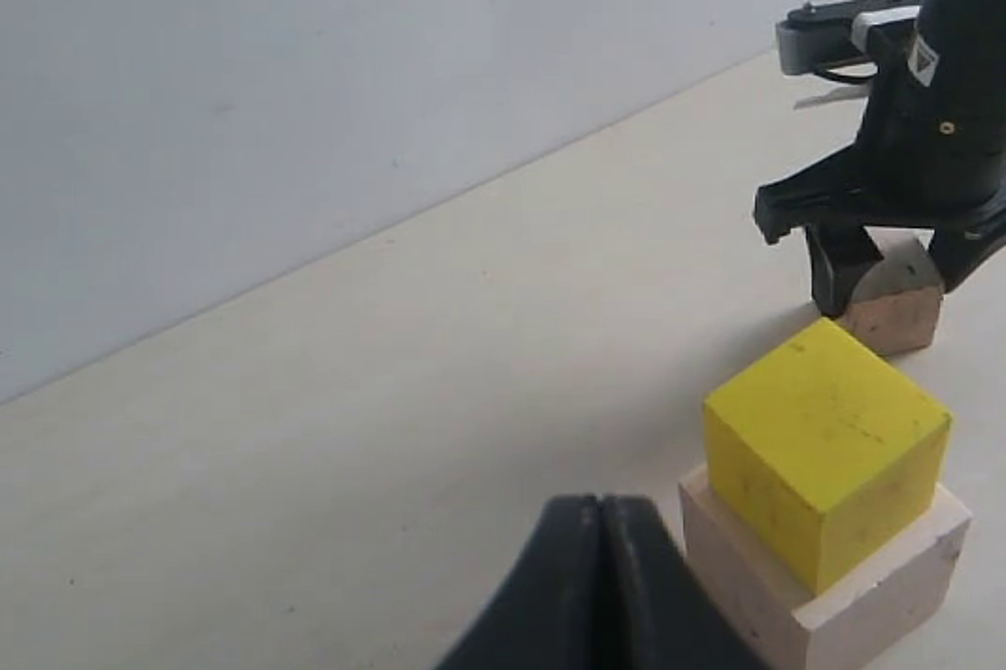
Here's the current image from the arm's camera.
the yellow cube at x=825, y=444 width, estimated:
77 mm
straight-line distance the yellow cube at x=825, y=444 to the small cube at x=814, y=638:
77 mm
